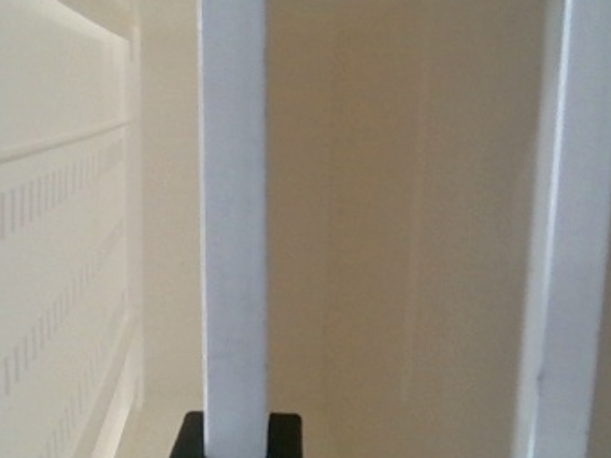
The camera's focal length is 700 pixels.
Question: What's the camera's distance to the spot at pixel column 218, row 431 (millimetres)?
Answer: 131

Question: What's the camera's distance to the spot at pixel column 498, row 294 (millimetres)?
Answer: 172

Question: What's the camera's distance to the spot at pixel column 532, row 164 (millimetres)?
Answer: 147

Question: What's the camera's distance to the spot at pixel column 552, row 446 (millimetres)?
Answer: 144

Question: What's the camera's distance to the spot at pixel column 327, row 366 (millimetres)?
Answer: 460

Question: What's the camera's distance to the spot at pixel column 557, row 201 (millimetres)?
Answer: 135

